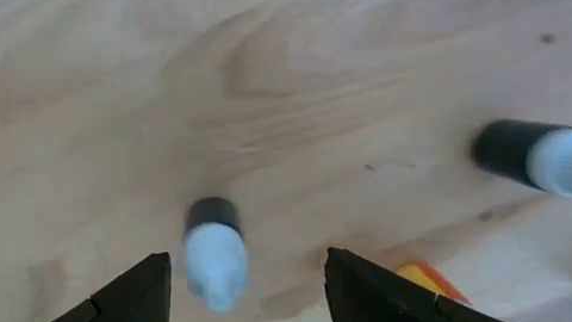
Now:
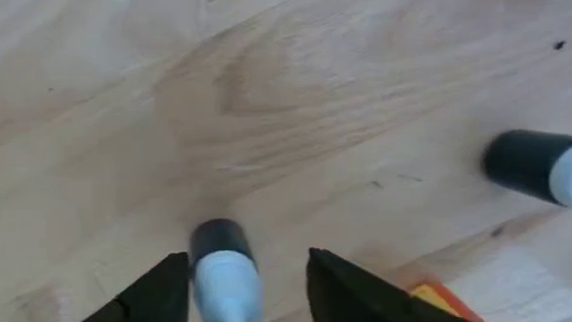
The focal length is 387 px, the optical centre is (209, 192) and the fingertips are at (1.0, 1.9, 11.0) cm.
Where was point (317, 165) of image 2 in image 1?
[314, 149]
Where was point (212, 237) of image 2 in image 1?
[204, 214]
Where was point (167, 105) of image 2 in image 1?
[173, 89]
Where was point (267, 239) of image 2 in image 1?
[262, 218]
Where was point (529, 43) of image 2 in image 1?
[519, 37]
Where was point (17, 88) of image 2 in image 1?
[32, 70]
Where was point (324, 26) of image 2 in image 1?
[323, 16]
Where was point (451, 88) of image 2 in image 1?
[443, 78]
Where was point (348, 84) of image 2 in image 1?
[345, 72]
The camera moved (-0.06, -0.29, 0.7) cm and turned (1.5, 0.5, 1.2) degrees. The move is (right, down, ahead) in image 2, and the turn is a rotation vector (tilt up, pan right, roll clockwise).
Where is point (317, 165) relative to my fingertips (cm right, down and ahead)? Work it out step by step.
Same point in image 1: (314, 149)
Lens distortion: small
With the camera's turn undone = (314, 149) rotated by (-1.5, -0.5, -1.2) degrees = (309, 157)
Parallax in x = 309 − 317 = -8 px, too small to triangulate
Estimated depth ≈ 11.9 cm
Right of the camera = (x − centre x) × depth ÷ focal length = (317 − 209) × 11.9 ÷ 387 = 3.3 cm
Down from the camera = (y − centre y) × depth ÷ focal length = (165 − 192) × 11.9 ÷ 387 = -0.8 cm
Offset = (right, down, depth) − fingertips = (3.3, -0.8, 11.9) − (1.0, 1.9, 11.0) = (2.3, -2.7, 0.9) cm
Between the fingers? no
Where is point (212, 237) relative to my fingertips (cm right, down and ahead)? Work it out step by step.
Same point in image 1: (204, 214)
Lens distortion: small
With the camera's turn undone = (204, 214) rotated by (-1.5, -0.5, -1.2) degrees = (201, 224)
Parallax in y = 224 − 237 = -13 px
Pixels from centre = 224 − 192 = 32 px
Depth = (focal length × move down − pixels from centre × move ahead) ÷ parallax = (387 × (-0.29) − 32 × 0.7) ÷ (-13) = (-112.23 − 22.4) ÷ (-13) = -134.63 ÷ (-13) = 10.4 cm
Right of the camera = (x − centre x) × depth ÷ focal length = (212 − 209) × 10.4 ÷ 387 = 0.1 cm
Down from the camera = (y − centre y) × depth ÷ focal length = (237 − 192) × 10.4 ÷ 387 = 1.2 cm
Offset = (right, down, depth) − fingertips = (0.1, 1.2, 10.4) − (1.0, 1.9, 11.0) = (-0.9, -0.7, -0.6) cm
Between the fingers? yes
